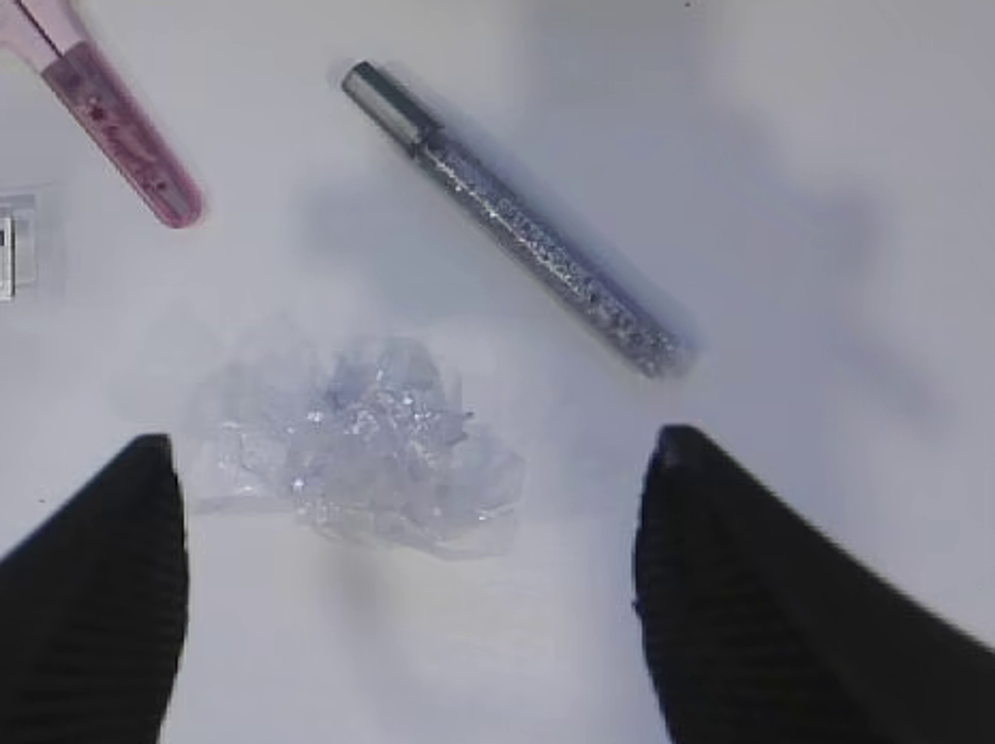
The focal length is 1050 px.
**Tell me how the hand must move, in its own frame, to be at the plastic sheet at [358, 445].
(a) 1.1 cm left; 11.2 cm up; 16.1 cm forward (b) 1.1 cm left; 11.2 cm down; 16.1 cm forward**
(b)

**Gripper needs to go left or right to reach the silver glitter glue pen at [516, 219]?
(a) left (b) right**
(b)

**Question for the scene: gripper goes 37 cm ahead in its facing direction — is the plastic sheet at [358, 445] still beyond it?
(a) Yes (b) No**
(b)

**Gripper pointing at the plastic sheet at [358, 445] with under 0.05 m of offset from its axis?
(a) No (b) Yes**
(a)

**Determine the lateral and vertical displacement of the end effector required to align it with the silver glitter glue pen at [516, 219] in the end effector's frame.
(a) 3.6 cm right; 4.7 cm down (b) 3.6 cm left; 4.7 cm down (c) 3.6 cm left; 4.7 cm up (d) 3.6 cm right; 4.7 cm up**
(a)

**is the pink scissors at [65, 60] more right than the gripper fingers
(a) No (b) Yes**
(a)

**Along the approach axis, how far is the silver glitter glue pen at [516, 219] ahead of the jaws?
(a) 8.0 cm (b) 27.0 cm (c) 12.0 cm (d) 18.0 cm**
(d)

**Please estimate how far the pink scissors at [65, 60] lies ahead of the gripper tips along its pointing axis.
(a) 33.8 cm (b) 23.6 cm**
(b)

